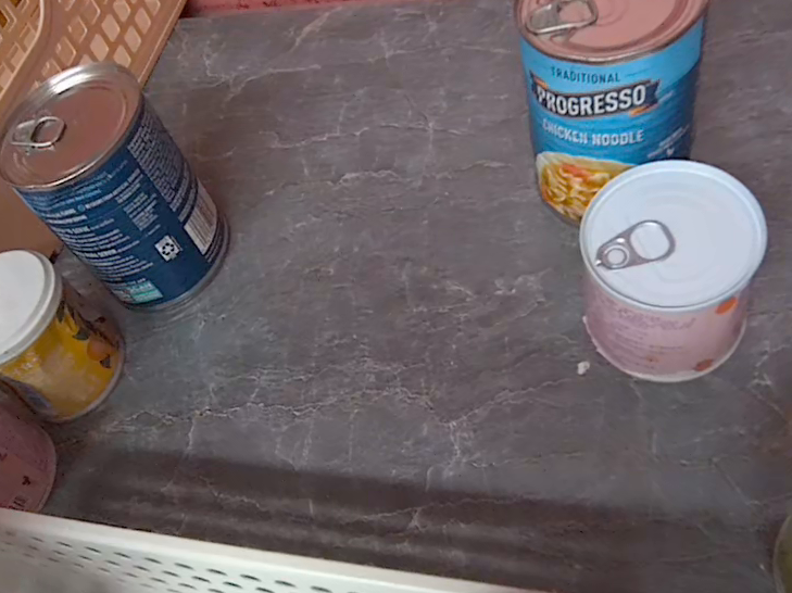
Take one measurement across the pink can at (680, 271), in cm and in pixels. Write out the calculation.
Real size ≈ 6.7 cm
Endpoints: (587, 271), (755, 271)
Size in pixels = 755 - 587 = 168 px
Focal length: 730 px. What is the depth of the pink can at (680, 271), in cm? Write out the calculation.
Distance = focal length * real size / size in pixels = 730 * 6.7 / 168 = 29.1 cm
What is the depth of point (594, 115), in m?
0.334
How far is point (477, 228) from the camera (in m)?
0.425
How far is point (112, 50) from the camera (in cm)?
54.7
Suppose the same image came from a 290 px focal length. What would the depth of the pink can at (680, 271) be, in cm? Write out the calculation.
Distance = focal length * real size / size in pixels = 290 * 6.7 / 168 = 11.6 cm
